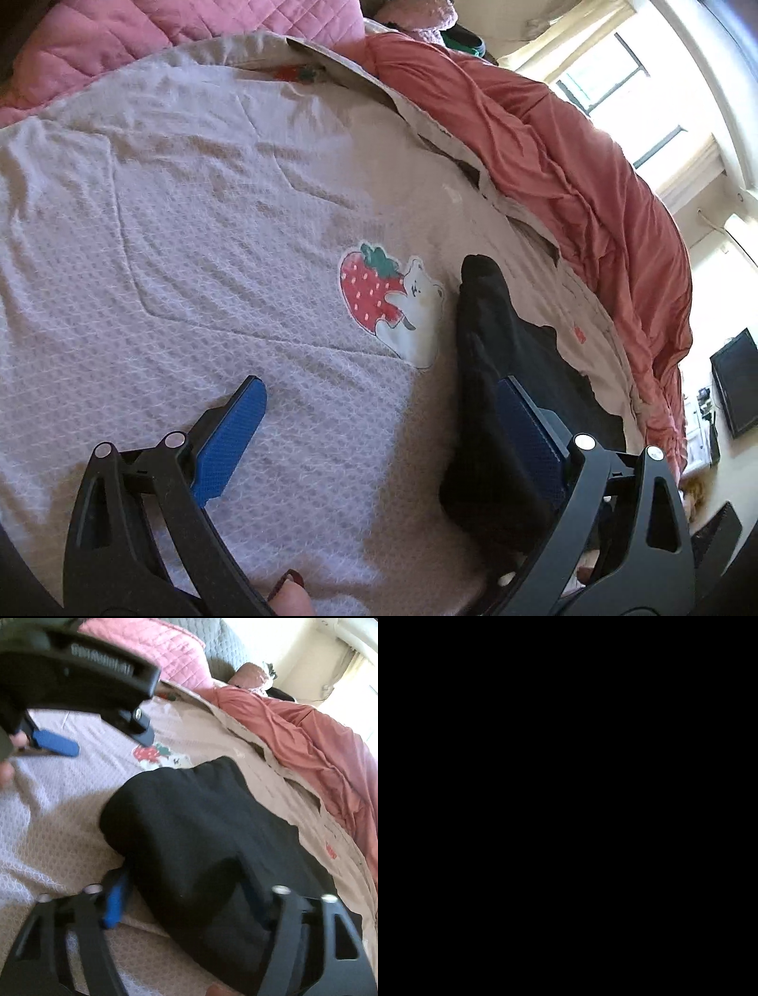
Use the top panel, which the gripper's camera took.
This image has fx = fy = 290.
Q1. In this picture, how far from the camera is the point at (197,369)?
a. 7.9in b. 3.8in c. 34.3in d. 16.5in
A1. b

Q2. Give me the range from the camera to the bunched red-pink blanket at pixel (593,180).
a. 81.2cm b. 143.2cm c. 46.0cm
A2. c

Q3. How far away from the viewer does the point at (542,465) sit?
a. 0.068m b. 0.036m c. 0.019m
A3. a

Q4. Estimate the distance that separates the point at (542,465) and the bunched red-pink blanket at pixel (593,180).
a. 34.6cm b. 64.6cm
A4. b

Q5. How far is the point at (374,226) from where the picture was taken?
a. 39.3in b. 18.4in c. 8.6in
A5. c

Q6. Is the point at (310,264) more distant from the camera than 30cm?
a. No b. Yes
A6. a

